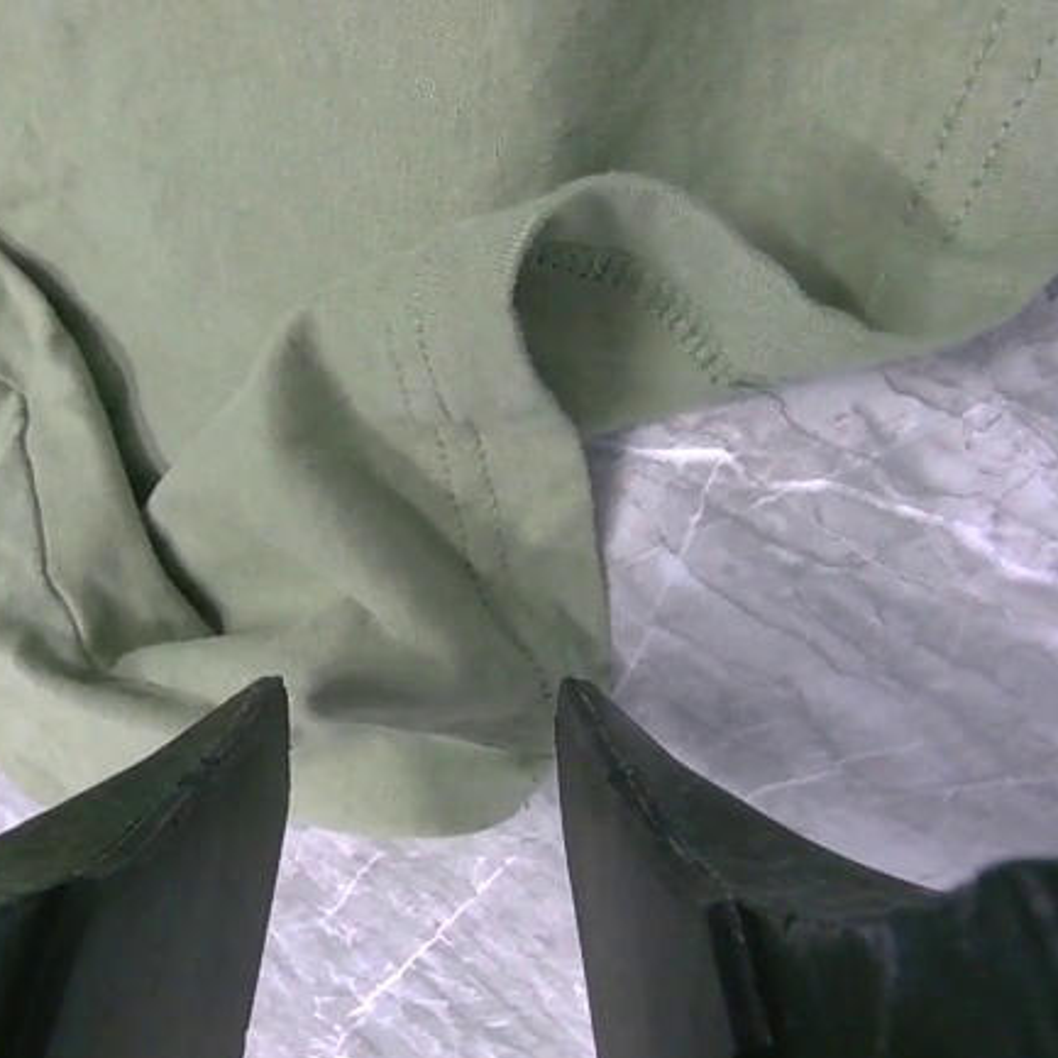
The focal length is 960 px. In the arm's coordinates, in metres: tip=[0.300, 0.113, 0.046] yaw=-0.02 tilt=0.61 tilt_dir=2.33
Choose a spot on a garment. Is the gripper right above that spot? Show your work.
Garment: at (177, 348)
Spot straight below the gripper: (483, 635)
Gap right in the image ≈ -0.068 m
Gap up in the image ≈ 0.042 m
Image right, in the arm's axes = (cos(yaw), sin(yaw)) = (cos(-0.02), sin(-0.02)) = (1.000, -0.020)
Image up, in the arm's axes = (-sin(yaw), cos(yaw)) = (0.020, 1.000)
Move = gap right × image right + gap up × image up = -0.068 × (1.000, -0.020) + 0.042 × (0.020, 1.000) = (-0.067, 0.043) m
Target = tip + move = (0.300, 0.113) + (-0.067, 0.043) = (0.233, 0.156) m
Distance to move = √((-0.067)² + 0.043²) = 0.080 m
Lined up (within 0.02 m)? 0.080 ≥ 0.02, so no
